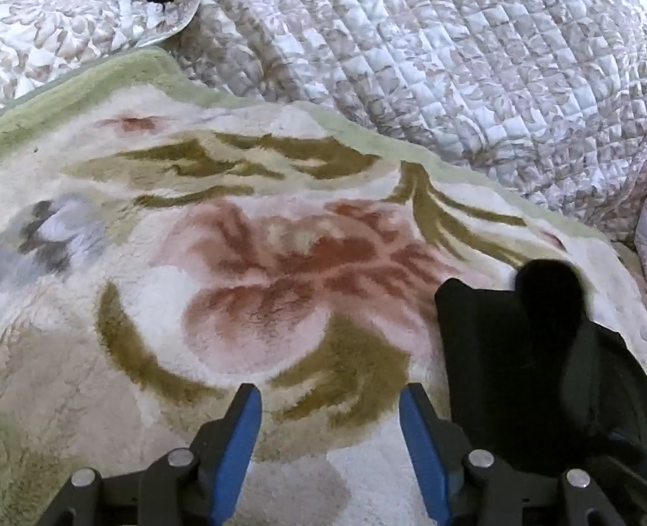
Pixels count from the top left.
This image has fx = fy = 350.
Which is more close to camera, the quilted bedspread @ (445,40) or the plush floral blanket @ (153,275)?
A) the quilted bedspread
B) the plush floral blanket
B
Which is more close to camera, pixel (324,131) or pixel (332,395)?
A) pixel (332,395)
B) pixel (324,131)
A
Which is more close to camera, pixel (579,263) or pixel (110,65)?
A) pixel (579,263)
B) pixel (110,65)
B
